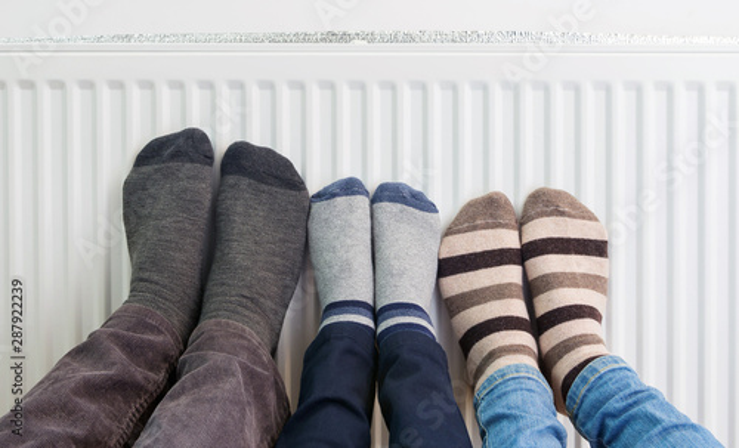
How far does the camera sit from pixel 665,87 (m)?

Around 0.874 m

I want to know how far the gray sock located at 169,225 is from the camera. Answer in m.

Around 0.888 m

Depth reading at the striped sock located at 565,283 (m)?

Around 0.890 m

